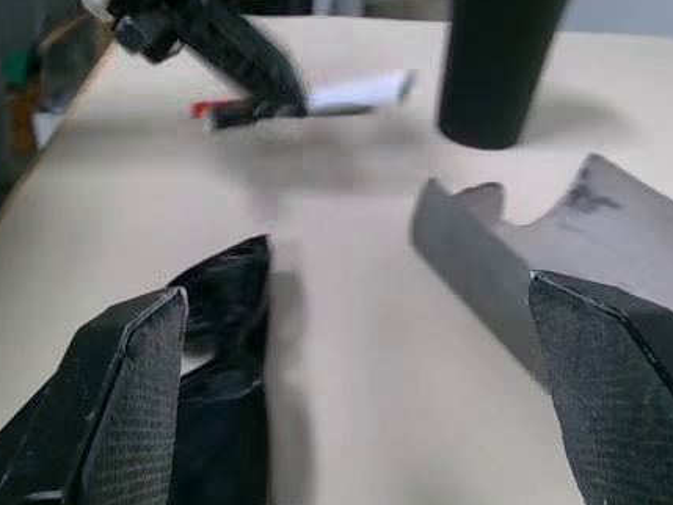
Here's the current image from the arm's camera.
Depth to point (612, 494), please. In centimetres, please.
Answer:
7.8 centimetres
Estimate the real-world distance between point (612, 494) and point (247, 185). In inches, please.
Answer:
11.6 inches
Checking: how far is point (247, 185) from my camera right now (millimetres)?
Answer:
351 millimetres
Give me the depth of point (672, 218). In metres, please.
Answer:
0.301 metres
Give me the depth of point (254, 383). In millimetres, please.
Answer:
197 millimetres
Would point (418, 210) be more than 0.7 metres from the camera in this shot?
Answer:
No
